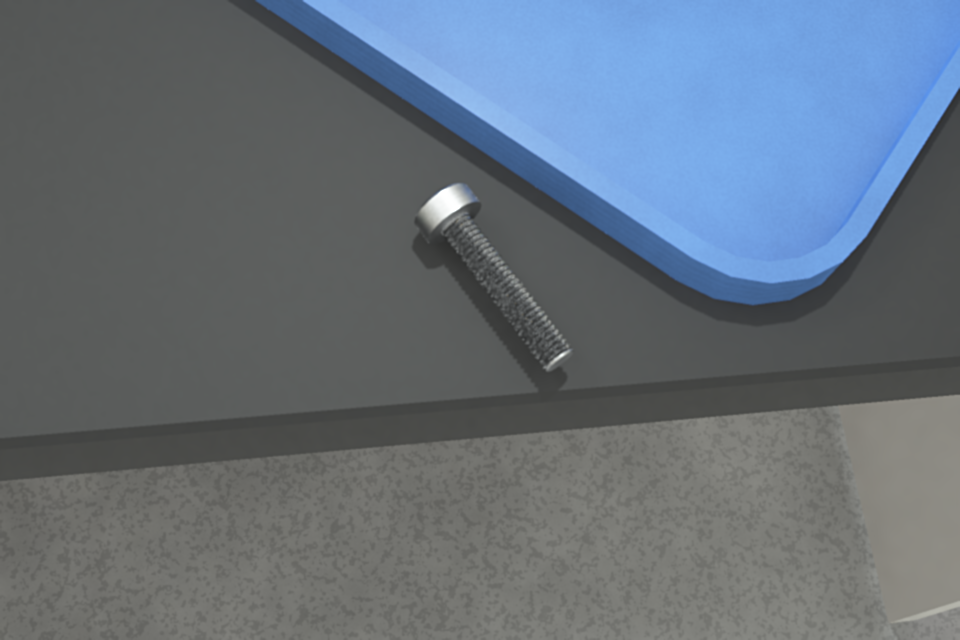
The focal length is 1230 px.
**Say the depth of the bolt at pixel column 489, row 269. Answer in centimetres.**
27.8 cm or so.

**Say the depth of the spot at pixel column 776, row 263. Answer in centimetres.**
28.3 cm or so.

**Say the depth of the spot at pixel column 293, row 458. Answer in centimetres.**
88.3 cm or so.

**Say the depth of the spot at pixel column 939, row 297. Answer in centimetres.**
30.0 cm or so.

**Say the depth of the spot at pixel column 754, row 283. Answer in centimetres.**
28.2 cm or so.

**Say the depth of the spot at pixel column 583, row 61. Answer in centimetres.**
30.9 cm or so.

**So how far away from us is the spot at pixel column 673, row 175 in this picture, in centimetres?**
About 30.0 cm.

